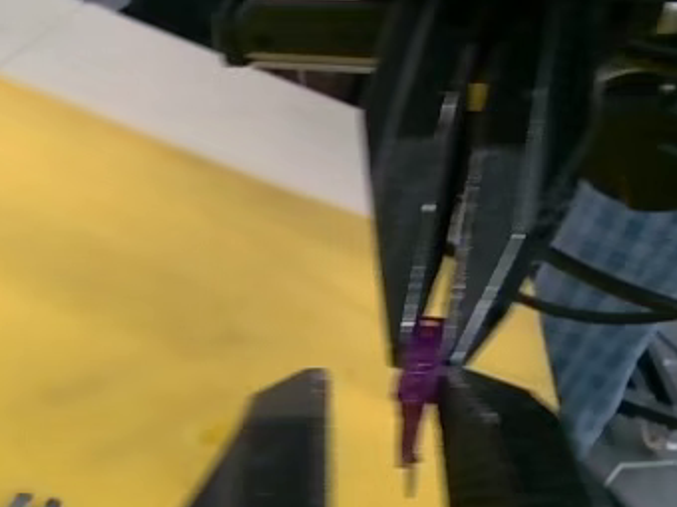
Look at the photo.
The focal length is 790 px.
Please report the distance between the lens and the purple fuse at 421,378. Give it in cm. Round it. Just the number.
9
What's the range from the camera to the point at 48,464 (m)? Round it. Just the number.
0.27
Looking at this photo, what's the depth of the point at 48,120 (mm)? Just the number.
490
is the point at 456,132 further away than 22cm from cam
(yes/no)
No.
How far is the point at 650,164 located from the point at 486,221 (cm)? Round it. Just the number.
21
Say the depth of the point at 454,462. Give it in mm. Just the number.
86
